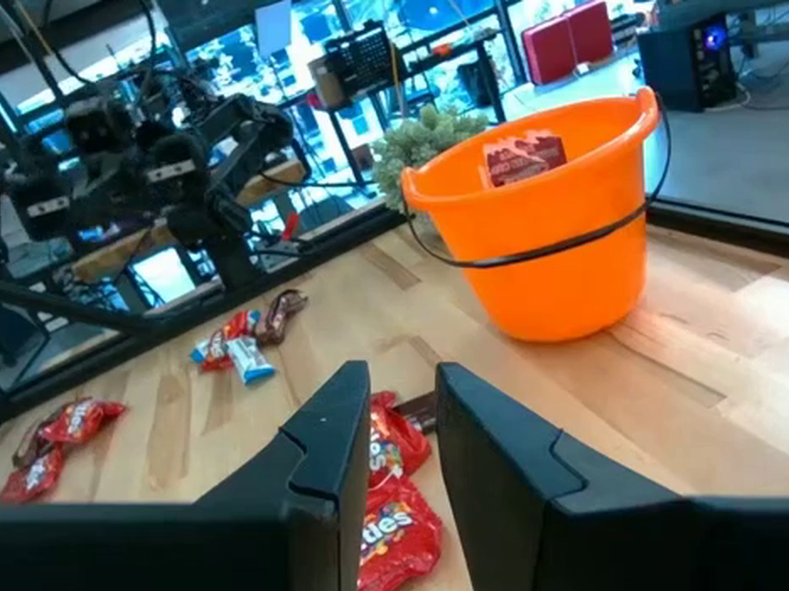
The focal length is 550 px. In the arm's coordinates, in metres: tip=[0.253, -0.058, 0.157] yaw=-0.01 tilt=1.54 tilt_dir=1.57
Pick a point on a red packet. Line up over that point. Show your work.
Red packet: at (520, 155)
Going straight down, the gripper lands: below the picture
Gap right in the picture: about 0.106 m
Gap up in the picture: about 0.363 m
Picture right, in the arm's axes = (cos(yaw), sin(yaw)) = (cos(-0.01), sin(-0.01)) = (1.000, -0.010)
Picture up, in the arm's axes = (-sin(yaw), cos(yaw)) = (0.010, 1.000)
Move = gap right * picture right + gap up * picture up = 0.106 * (1.000, -0.010) + 0.363 * (0.010, 1.000) = (0.110, 0.362) m
Target = tip + move = (0.253, -0.058) + (0.110, 0.362) = (0.363, 0.304) m
Length of the move = sqrt(0.110^2 + 0.362^2) = 0.378 m
Already lined up (within 0.02 m)? 0.378 >= 0.02, so no
